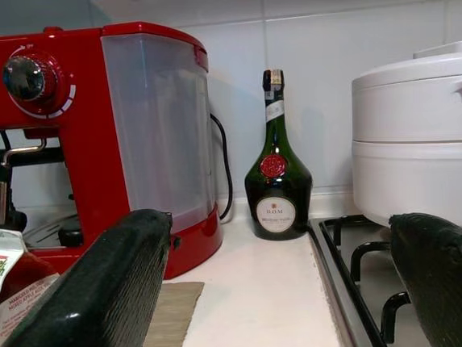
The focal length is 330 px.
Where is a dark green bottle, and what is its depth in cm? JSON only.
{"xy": [276, 173], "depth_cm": 46.3}
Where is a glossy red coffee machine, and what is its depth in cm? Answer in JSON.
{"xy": [114, 136], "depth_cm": 34.8}
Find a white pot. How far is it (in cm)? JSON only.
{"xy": [439, 136], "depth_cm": 30.4}
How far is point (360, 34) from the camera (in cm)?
52.5
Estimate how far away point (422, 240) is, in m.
0.083
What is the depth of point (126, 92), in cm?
34.1
